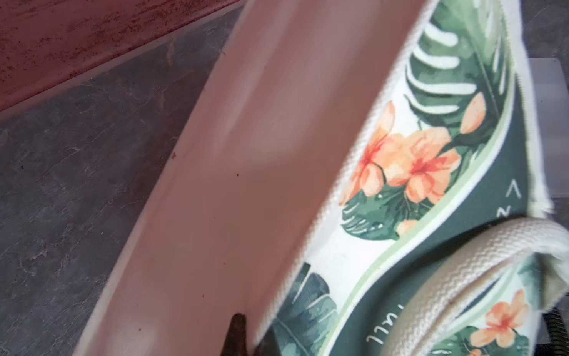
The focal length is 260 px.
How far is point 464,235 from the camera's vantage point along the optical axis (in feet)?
0.441

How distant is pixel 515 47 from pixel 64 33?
468 mm

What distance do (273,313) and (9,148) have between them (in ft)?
1.558

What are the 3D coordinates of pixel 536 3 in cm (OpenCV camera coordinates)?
(42.5, -28.0, 50.7)

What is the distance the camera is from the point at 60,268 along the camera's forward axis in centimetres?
30.3

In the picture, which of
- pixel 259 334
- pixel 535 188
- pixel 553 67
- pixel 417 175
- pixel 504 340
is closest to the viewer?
pixel 259 334

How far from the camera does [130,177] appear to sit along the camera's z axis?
13.50 inches

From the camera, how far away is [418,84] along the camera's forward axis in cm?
10.1

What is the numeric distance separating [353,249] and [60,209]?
398 millimetres

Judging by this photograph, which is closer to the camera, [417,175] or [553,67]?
[417,175]

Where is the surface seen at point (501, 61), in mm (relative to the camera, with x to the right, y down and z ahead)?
(86, -44, 118)

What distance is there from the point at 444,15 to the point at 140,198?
361 mm

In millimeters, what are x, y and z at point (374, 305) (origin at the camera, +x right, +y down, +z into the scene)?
(40, 55, 126)

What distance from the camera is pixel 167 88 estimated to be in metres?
0.381

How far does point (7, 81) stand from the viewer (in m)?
0.326

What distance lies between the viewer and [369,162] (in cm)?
10.3

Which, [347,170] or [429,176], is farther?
[429,176]

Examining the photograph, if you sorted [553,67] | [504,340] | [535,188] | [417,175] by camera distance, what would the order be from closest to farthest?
[417,175] → [535,188] → [504,340] → [553,67]

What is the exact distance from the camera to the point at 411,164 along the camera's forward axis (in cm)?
11.2

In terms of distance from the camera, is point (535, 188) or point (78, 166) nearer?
point (535, 188)

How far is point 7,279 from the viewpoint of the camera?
0.952ft

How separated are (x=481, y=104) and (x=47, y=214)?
457 millimetres

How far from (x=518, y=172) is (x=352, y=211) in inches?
3.46
